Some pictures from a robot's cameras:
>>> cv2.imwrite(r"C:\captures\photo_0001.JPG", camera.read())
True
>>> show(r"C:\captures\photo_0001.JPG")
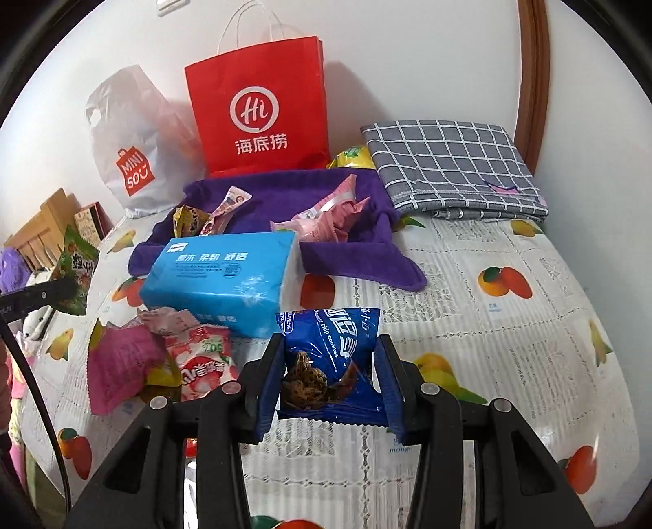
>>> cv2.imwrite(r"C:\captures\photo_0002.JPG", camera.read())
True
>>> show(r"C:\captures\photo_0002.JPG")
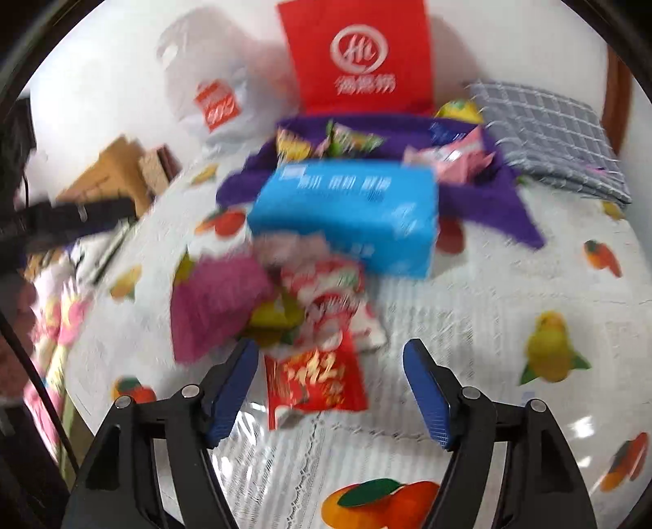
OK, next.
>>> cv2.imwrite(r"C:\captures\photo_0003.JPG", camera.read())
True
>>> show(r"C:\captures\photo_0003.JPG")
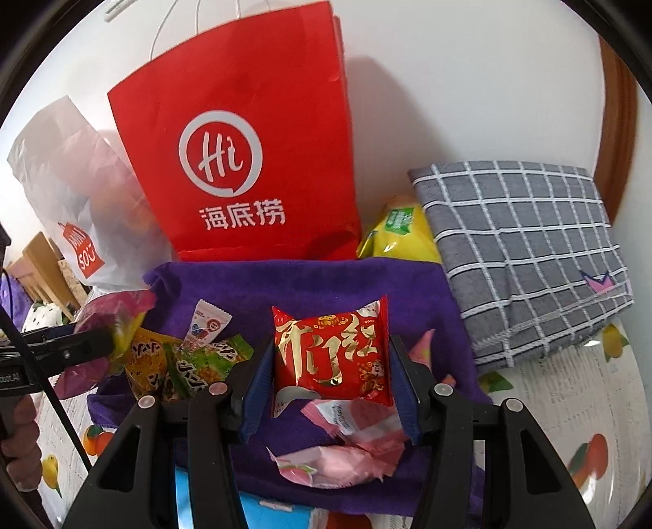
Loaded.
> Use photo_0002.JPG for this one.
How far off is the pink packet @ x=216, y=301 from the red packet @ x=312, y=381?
The estimated distance from the pink packet @ x=216, y=301 to the red packet @ x=312, y=381 is 3.3 inches.
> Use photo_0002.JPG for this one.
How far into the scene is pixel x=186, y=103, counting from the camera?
The depth of pixel x=186, y=103 is 13.7 inches.
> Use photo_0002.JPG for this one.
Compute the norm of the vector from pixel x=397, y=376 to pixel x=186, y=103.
From pixel x=397, y=376 to pixel x=186, y=103 it is 22.2 inches.
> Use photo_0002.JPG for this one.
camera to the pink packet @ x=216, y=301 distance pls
As far as I can tell, the pink packet @ x=216, y=301 is 6.3 inches from the camera.
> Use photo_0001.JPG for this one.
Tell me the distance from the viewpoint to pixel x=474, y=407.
The depth of pixel x=474, y=407 is 2.7 inches.
